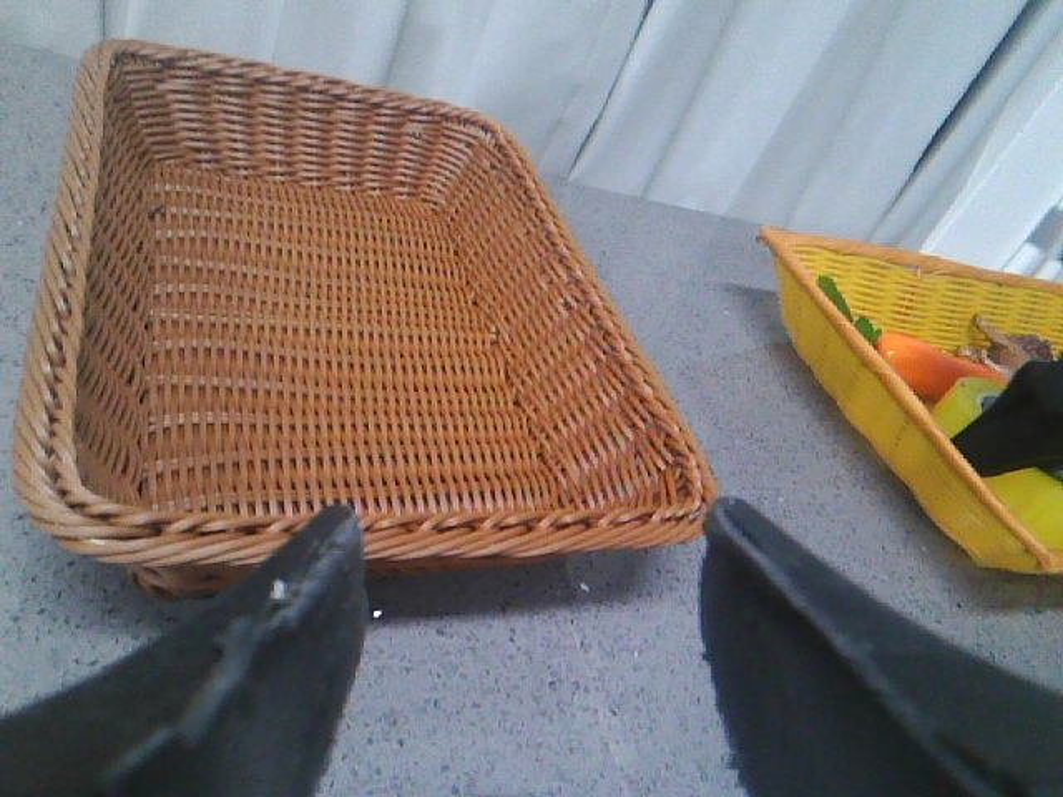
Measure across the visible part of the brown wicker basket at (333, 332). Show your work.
Real size ≈ 24.4 cm
Opposite edges: (38, 295), (674, 411)
Apparent size = √((674 − 38)² + (411 − 295)²) = 646 px
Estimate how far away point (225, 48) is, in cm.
55.8
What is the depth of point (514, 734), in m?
0.288
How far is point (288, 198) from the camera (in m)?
0.469
